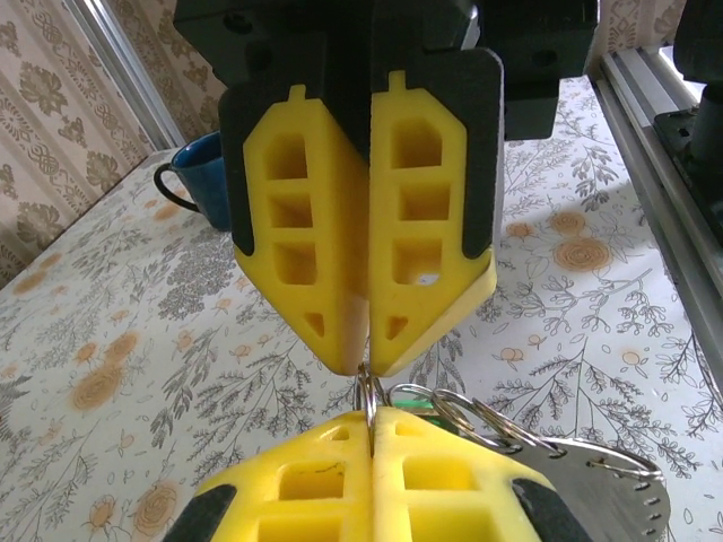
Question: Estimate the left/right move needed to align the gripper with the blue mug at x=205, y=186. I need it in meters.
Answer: 0.168 meters left to line up with the blue mug at x=205, y=186.

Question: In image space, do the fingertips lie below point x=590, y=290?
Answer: Yes.

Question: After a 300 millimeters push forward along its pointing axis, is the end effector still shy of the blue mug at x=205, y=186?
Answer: Yes

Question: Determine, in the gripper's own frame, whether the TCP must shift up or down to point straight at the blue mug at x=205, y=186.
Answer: For pointing at the blue mug at x=205, y=186, the required vertical shift in the gripper's frame is down.

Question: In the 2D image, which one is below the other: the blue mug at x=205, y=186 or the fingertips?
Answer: The fingertips appear below the blue mug at x=205, y=186 in the 2D image.

